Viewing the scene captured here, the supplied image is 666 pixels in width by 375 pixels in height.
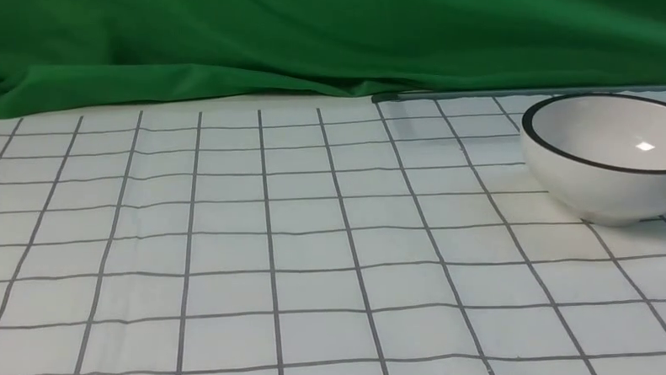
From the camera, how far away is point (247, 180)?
0.51 metres

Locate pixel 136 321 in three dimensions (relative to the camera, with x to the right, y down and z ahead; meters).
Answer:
(-0.099, 0.068, 0.375)

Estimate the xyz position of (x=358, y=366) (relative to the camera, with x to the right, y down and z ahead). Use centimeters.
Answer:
(1.2, 8.3, 35.0)

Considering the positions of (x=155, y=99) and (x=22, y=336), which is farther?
(x=155, y=99)

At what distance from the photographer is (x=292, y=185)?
50.7 centimetres

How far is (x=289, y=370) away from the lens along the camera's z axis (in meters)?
0.35

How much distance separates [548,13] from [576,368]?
363 mm

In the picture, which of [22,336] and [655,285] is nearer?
[22,336]

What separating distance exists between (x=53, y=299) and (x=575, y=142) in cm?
33.4

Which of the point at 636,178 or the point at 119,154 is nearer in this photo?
the point at 636,178

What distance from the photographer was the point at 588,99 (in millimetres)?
509

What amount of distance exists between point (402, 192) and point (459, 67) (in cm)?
18.8

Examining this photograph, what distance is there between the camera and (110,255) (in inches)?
16.82

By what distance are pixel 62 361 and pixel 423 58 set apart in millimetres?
405

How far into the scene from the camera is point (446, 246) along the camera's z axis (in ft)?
1.46

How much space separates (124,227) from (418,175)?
199 mm

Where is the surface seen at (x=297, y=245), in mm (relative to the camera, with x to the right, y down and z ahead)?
(-21, 34, 442)

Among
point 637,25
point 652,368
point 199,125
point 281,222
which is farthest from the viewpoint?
point 637,25

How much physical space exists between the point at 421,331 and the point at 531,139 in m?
0.14

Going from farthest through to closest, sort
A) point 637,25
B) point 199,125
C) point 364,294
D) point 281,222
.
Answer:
point 637,25 > point 199,125 > point 281,222 > point 364,294

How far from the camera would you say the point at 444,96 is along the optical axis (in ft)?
2.12

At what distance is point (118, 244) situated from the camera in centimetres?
43.8

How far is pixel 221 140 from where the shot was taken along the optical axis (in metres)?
0.57
